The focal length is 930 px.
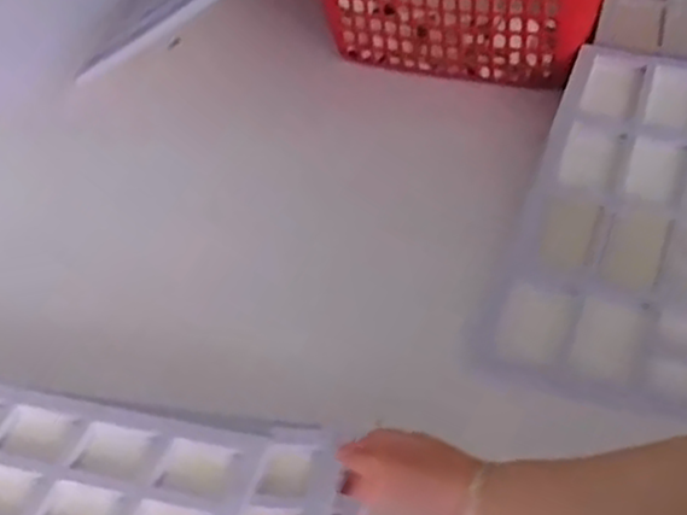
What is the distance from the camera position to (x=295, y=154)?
47.49 inches

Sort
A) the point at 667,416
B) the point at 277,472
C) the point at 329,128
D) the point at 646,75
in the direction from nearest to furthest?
the point at 277,472
the point at 667,416
the point at 646,75
the point at 329,128

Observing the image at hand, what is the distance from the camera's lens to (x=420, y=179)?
1180mm

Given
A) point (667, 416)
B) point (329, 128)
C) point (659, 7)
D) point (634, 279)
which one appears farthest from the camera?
point (329, 128)

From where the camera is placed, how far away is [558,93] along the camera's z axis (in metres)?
1.014

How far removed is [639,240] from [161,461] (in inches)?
17.64

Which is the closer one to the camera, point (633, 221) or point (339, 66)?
point (633, 221)

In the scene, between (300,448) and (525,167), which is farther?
(525,167)

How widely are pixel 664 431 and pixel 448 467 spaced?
8.12 inches

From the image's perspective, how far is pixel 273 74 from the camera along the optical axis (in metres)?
1.139

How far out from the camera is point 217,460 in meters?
0.649

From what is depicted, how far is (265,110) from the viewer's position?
1176mm

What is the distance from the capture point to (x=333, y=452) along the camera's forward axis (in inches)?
24.93

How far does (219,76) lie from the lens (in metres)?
1.143

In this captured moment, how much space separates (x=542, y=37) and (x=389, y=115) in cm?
22.7

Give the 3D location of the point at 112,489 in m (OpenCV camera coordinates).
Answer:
(-0.156, 0.158, 0.636)

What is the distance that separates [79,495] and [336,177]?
0.653 m

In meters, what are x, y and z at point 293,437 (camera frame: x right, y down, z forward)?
(-0.035, 0.127, 0.653)

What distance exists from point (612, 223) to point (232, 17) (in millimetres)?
506

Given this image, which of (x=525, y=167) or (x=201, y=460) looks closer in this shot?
(x=201, y=460)

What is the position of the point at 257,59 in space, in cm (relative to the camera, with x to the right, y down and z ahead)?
(-10.1, -23.4, 112.5)

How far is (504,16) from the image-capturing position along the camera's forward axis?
0.954 metres

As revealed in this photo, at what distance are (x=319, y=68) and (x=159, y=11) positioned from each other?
192 mm
